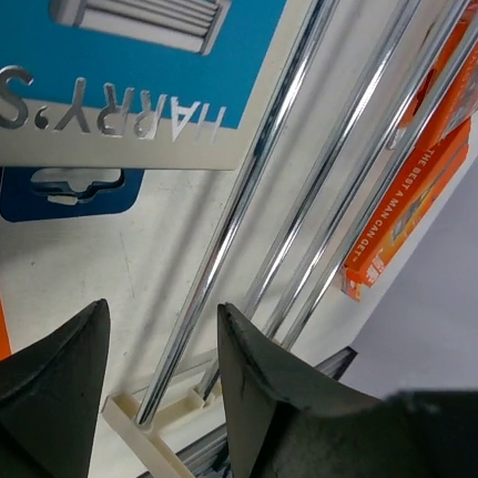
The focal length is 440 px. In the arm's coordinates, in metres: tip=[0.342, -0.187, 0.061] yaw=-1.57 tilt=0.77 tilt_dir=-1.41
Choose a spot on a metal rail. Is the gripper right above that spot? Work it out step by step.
Metal rail: pixel (282, 103)
Spot straight below the gripper: (80, 236)
Offset right in the image ≈ 0.087 m
Offset up in the image ≈ 0.038 m
Image right, in the arm's axes = (cos(yaw), sin(yaw)) = (cos(-1.57), sin(-1.57)) = (0.001, -1.000)
Image up, in the arm's axes = (-sin(yaw), cos(yaw)) = (1.000, 0.001)
Move = offset right × image right + offset up × image up = 0.087 × (0.001, -1.000) + 0.038 × (1.000, 0.001) = (0.038, -0.087) m
Goal = tip + move = (0.342, -0.187) + (0.038, -0.087) = (0.380, -0.274) m
Length of the move = √(0.038² + (-0.087)²) = 0.095 m
Lined up (within 0.02 m)? 0.095 ≥ 0.02, so no
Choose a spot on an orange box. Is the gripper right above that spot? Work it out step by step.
Orange box: pixel (429, 170)
Spot straight below the gripper: (80, 236)
Offset right in the image ≈ 0.342 m
Offset up in the image ≈ -0.103 m (measured in the arm's xy plane; from this camera angle, the point appears above the landing spot)
Image right, in the arm's axes = (cos(yaw), sin(yaw)) = (cos(-1.57), sin(-1.57)) = (0.001, -1.000)
Image up, in the arm's axes = (-sin(yaw), cos(yaw)) = (1.000, 0.001)
Move = offset right × image right + offset up × image up = 0.342 × (0.001, -1.000) + (-0.103) × (1.000, 0.001) = (-0.103, -0.342) m
Goal = tip + move = (0.342, -0.187) + (-0.103, -0.342) = (0.239, -0.529) m
Length of the move = √((-0.103)² + (-0.342)²) = 0.357 m
Lined up (within 0.02 m)? 0.357 ≥ 0.02, so no
